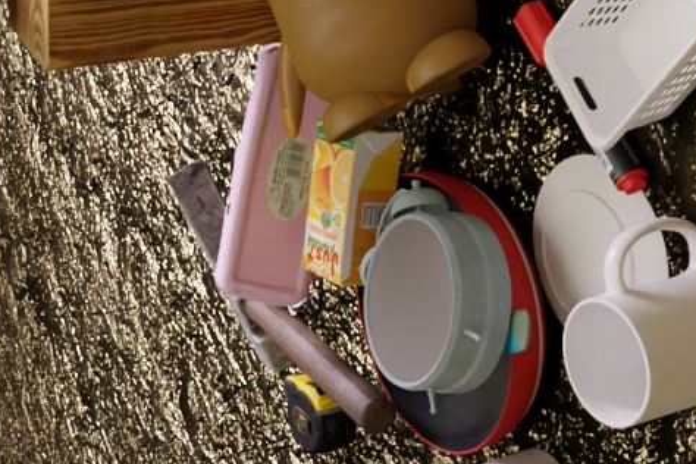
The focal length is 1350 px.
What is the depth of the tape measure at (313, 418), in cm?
124.7
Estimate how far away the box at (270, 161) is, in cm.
108.7
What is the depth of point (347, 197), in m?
0.984
